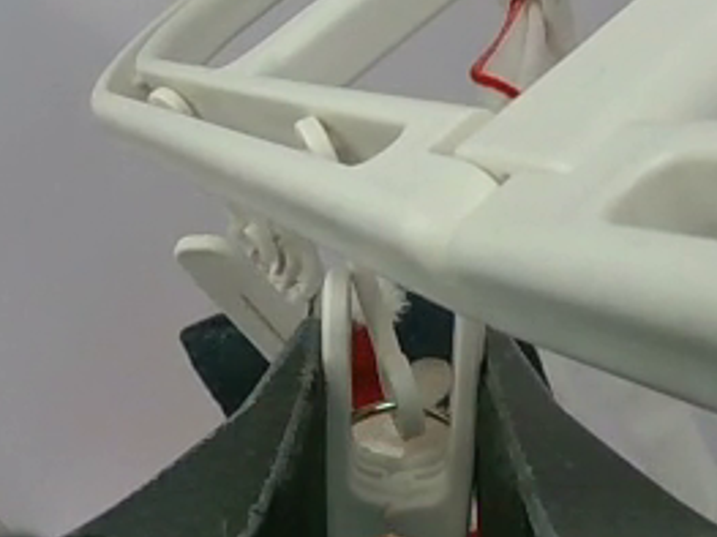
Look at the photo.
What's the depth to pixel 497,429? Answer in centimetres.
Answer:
I'd say 10.6 cm.
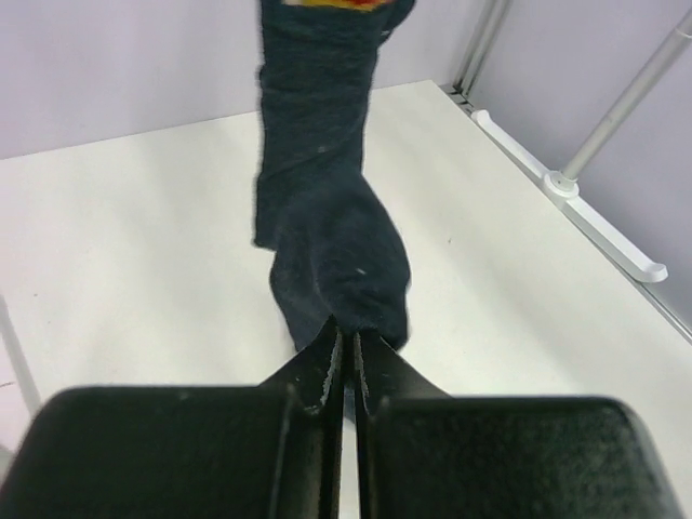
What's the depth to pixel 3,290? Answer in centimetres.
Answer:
I'd say 40.2 cm.
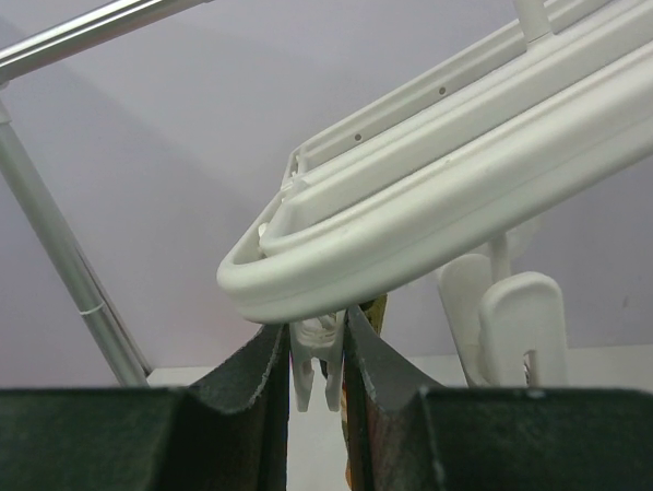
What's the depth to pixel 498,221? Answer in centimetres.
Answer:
I'd say 9.1 cm.
